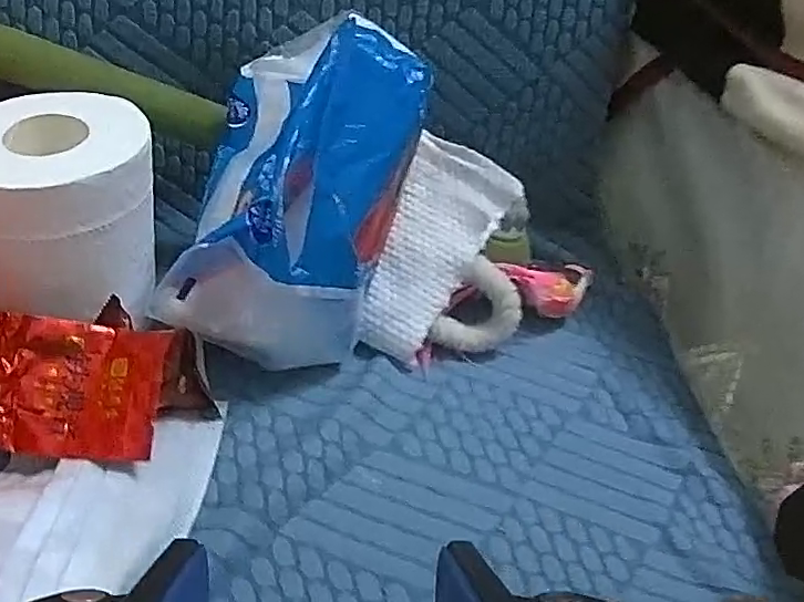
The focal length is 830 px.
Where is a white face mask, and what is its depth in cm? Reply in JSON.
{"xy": [72, 526], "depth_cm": 26.3}
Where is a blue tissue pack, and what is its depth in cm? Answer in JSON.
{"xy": [316, 227], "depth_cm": 32.0}
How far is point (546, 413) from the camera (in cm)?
38.5
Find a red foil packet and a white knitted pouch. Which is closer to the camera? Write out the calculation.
Red foil packet: pixel (55, 393), depth: about 31.2 cm
White knitted pouch: pixel (437, 260), depth: about 39.3 cm
Comparison: 31.2 < 39.3
Closer to the camera: red foil packet
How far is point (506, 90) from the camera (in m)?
0.456
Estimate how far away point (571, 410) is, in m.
0.388
